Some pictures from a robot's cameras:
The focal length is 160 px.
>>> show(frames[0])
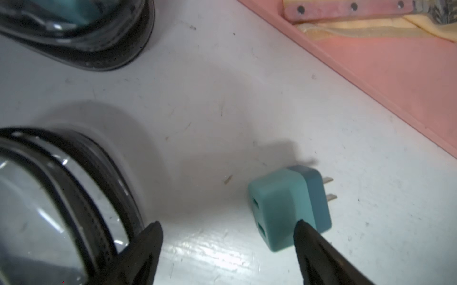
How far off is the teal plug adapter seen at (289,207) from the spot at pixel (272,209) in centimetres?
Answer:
1.1 centimeters
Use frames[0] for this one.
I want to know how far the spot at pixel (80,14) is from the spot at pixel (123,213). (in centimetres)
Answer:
10.2 centimeters
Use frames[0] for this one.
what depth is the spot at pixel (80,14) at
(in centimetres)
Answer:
7.4 centimeters
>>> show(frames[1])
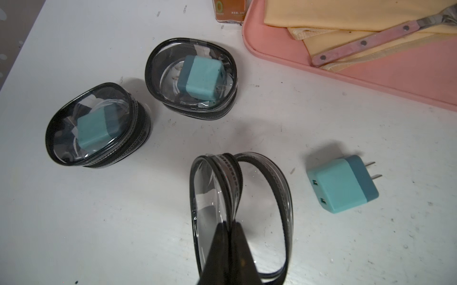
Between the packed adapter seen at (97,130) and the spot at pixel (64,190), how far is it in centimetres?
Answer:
10.3 centimeters
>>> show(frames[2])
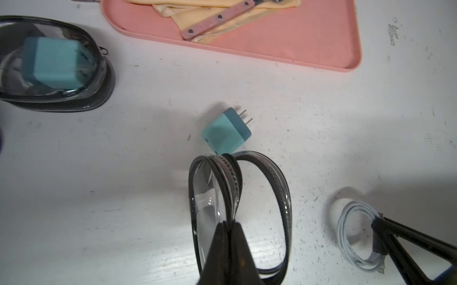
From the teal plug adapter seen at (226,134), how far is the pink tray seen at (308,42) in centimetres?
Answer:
21.1 centimeters
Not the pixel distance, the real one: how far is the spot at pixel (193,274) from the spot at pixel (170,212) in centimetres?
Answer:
6.7 centimeters
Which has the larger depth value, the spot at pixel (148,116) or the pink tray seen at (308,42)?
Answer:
The pink tray seen at (308,42)
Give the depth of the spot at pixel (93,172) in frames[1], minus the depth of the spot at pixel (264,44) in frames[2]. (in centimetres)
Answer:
-3.5 centimeters
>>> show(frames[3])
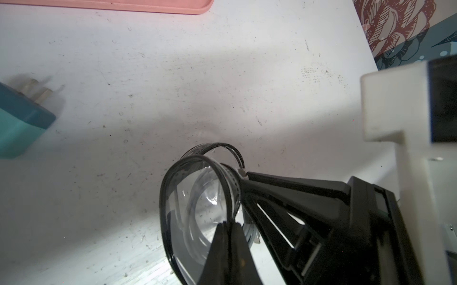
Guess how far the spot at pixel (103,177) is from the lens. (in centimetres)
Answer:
15.9 centimeters
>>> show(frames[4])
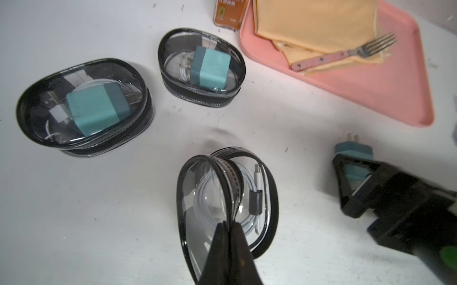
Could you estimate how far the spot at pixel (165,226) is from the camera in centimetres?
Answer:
17.0 centimeters
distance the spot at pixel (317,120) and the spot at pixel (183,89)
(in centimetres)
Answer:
20.1 centimeters
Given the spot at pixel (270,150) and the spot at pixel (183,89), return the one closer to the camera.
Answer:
The spot at pixel (183,89)
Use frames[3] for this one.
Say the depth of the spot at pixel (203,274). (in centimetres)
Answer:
6.1 centimeters
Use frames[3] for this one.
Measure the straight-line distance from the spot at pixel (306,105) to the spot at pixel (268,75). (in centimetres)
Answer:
8.6 centimeters
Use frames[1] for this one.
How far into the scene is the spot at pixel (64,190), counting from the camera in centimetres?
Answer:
20.5 centimeters
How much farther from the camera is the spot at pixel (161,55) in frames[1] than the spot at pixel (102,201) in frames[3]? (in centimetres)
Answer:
2.6 centimeters
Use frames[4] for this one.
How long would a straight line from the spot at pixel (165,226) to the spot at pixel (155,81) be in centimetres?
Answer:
16.3 centimeters
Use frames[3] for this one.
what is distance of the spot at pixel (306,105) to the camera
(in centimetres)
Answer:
28.2 centimeters
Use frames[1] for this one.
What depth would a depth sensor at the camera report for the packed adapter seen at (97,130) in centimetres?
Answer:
17.3 centimeters
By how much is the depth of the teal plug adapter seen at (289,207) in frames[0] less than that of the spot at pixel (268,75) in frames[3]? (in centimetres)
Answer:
16.1 centimeters
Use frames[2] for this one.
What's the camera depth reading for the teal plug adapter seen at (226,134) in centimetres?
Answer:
18.0 centimeters
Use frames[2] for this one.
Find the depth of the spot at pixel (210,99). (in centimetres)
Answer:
21.1 centimeters
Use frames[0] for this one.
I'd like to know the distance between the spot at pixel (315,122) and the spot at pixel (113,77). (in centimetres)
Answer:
15.2 centimeters
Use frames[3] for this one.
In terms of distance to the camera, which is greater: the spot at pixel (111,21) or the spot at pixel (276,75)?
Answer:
The spot at pixel (276,75)
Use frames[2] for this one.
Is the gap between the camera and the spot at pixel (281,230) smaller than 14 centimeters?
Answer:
No
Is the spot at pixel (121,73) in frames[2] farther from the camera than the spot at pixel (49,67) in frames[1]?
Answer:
No
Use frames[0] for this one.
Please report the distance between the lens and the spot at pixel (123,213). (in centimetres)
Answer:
10.1 centimeters
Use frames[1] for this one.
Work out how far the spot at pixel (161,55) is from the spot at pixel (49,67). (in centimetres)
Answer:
20.0 centimeters
